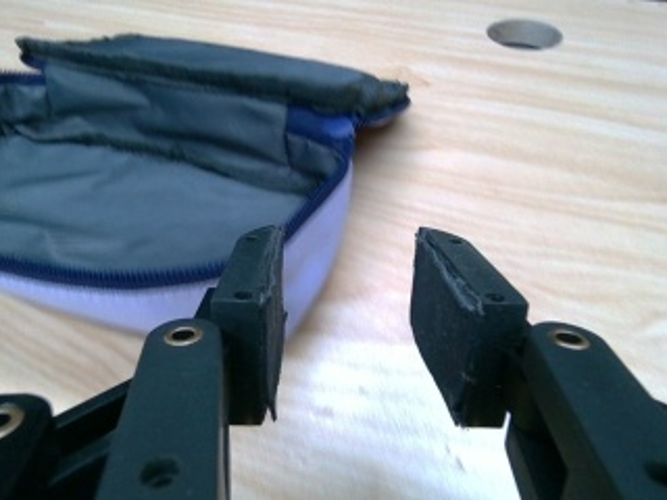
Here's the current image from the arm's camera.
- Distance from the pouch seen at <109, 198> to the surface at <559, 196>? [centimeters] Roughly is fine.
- Just about 21cm.
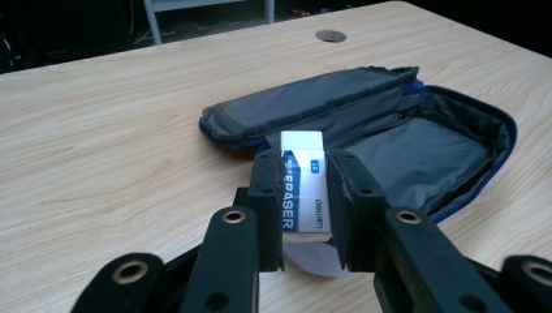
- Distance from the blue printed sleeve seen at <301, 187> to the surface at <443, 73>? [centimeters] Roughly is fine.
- Just about 37cm.
